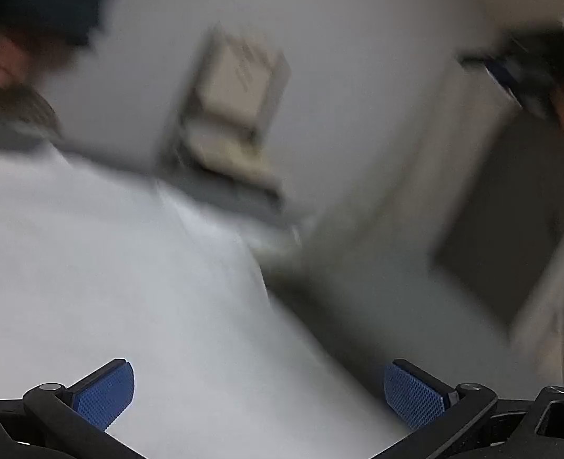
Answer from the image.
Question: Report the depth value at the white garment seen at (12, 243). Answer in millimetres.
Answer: 247

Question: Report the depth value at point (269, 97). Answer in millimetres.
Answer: 1728

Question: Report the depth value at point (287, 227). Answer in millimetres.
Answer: 688

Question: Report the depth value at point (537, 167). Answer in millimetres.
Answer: 2159

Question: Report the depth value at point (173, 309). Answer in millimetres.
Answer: 288

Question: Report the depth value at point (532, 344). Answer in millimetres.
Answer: 1889

